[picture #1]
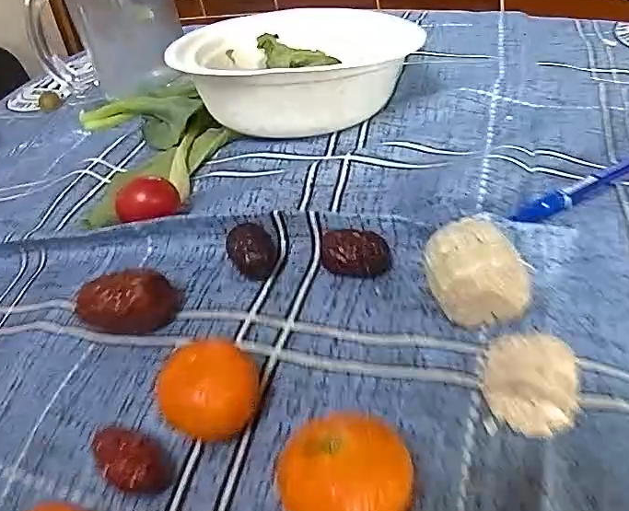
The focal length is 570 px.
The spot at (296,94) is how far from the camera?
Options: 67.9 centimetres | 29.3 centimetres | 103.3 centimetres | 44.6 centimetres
29.3 centimetres

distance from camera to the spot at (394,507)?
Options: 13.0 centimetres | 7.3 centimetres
13.0 centimetres

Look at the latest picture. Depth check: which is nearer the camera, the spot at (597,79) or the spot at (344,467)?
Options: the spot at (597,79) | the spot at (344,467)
the spot at (344,467)

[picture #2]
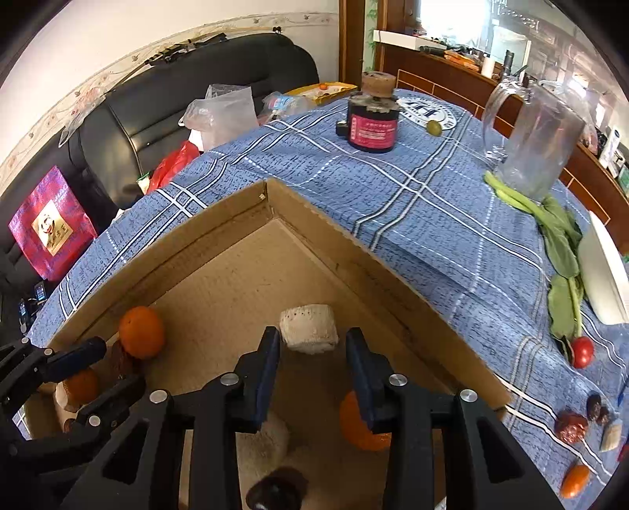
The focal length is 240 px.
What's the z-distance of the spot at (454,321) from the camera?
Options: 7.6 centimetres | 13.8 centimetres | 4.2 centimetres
13.8 centimetres

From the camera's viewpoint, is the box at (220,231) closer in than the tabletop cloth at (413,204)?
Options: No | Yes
Yes

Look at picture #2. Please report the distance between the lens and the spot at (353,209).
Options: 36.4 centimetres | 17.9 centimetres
17.9 centimetres

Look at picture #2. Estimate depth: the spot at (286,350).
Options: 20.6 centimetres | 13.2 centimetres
13.2 centimetres

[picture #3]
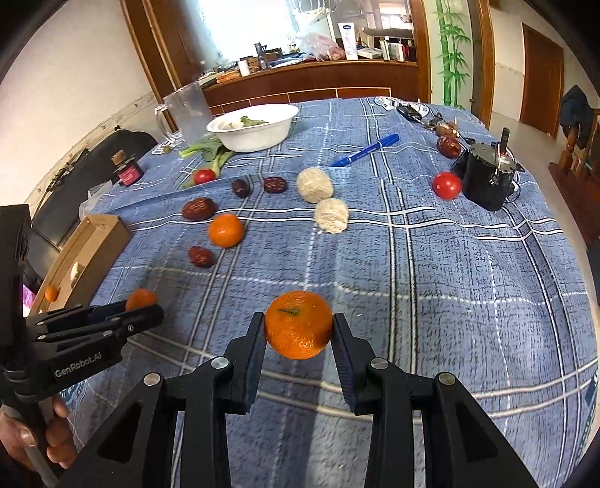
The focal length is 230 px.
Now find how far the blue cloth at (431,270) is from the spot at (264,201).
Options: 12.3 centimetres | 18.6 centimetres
18.6 centimetres

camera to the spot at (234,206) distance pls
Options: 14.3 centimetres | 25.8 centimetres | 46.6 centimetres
25.8 centimetres

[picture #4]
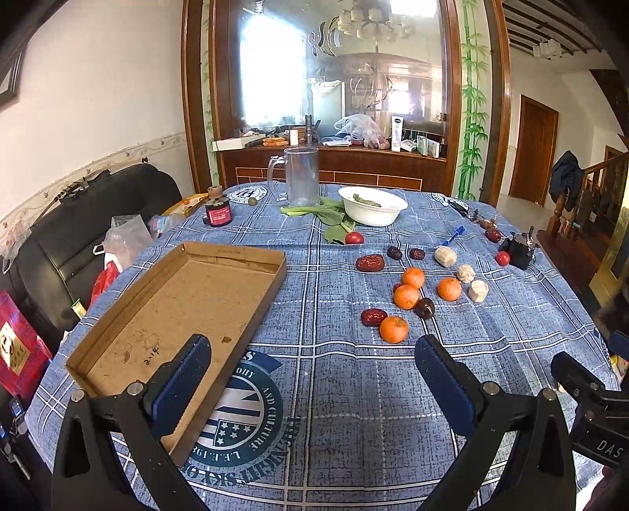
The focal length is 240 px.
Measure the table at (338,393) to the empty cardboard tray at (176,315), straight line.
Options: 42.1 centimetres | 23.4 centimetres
23.4 centimetres

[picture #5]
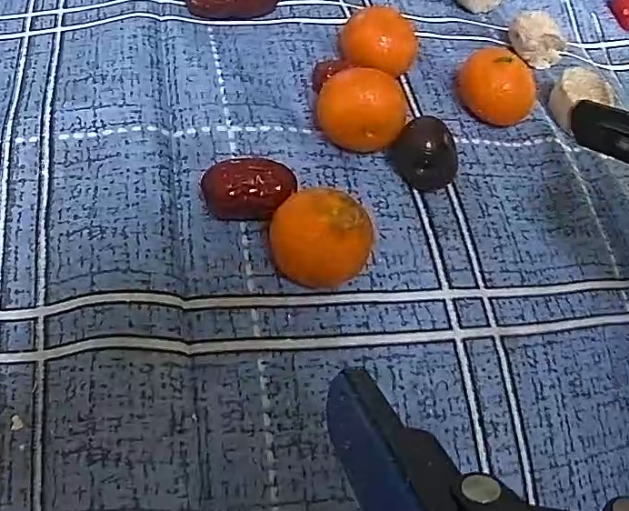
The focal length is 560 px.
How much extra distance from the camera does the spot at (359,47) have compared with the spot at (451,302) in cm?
3.3 centimetres

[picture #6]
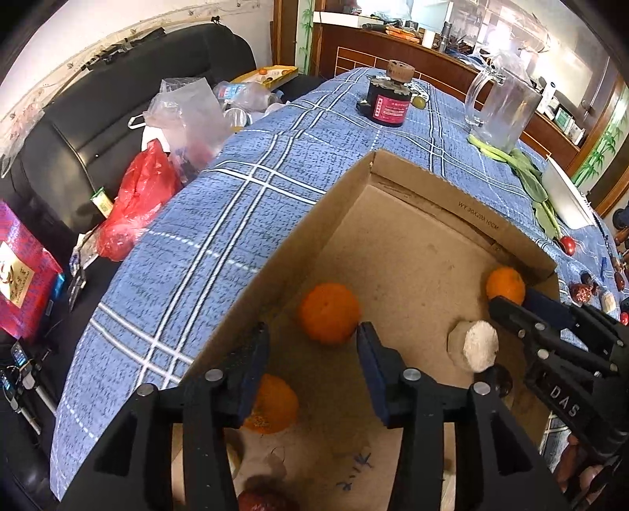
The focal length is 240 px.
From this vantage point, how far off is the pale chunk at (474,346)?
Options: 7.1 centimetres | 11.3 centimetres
11.3 centimetres

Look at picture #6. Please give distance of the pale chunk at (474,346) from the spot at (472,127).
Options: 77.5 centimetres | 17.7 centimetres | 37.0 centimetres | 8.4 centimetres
37.0 centimetres

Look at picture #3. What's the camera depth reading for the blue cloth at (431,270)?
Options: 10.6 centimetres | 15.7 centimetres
15.7 centimetres

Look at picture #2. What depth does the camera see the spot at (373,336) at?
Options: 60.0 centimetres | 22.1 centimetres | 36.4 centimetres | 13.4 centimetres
13.4 centimetres

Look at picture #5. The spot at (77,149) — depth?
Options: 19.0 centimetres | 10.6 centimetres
19.0 centimetres

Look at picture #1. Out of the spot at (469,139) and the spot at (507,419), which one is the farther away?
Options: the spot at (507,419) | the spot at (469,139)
the spot at (469,139)

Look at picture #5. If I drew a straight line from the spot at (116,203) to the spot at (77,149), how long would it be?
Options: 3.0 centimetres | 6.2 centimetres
3.0 centimetres

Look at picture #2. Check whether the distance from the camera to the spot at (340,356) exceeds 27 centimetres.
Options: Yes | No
No

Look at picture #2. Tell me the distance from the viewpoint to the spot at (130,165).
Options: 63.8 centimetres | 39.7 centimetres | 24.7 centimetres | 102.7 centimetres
63.8 centimetres

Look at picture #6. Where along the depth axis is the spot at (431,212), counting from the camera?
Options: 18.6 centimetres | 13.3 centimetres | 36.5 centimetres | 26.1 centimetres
18.6 centimetres

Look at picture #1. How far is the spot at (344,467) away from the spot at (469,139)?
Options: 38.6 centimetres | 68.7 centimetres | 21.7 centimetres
21.7 centimetres

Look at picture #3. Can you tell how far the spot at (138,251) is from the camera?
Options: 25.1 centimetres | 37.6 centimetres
25.1 centimetres

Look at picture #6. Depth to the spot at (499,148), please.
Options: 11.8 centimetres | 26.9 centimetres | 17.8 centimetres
26.9 centimetres

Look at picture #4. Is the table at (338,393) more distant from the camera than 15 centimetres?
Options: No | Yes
Yes

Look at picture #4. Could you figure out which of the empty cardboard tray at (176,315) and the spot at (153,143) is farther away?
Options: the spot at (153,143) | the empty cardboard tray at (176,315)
the spot at (153,143)

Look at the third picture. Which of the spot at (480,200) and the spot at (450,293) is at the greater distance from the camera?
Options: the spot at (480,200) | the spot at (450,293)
the spot at (480,200)

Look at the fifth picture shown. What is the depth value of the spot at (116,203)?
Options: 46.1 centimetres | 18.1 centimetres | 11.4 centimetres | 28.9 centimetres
18.1 centimetres

